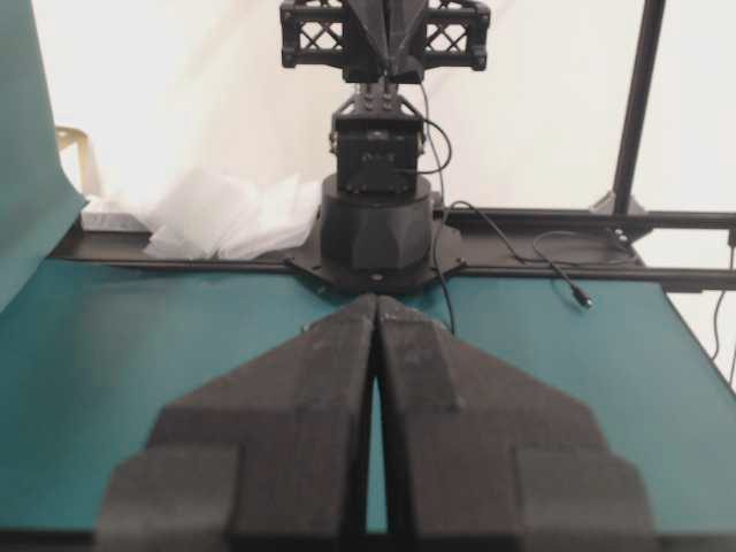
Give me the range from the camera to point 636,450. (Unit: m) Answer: about 0.454 m
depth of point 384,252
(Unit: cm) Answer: about 59.3 cm
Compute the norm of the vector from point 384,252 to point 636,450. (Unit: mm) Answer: about 241 mm
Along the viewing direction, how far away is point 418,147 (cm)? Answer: about 56.5 cm
